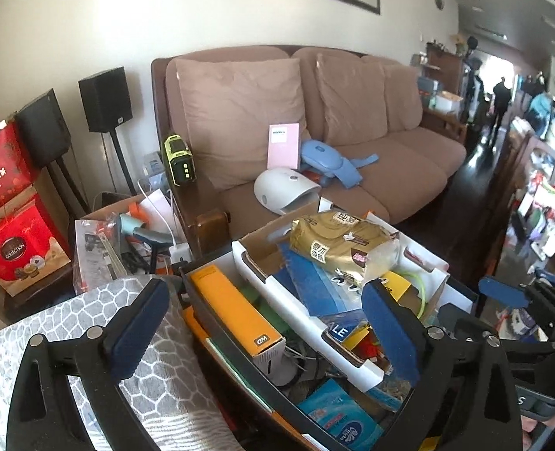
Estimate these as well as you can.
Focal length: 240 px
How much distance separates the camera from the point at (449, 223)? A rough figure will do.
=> From the viewpoint of this photo, the point at (449, 223) is 138 centimetres away.
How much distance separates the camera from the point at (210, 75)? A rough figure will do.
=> From the viewpoint of this photo, the point at (210, 75) is 74 centimetres away.
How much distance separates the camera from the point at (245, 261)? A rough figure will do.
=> From the viewpoint of this photo, the point at (245, 261) is 31 centimetres away.
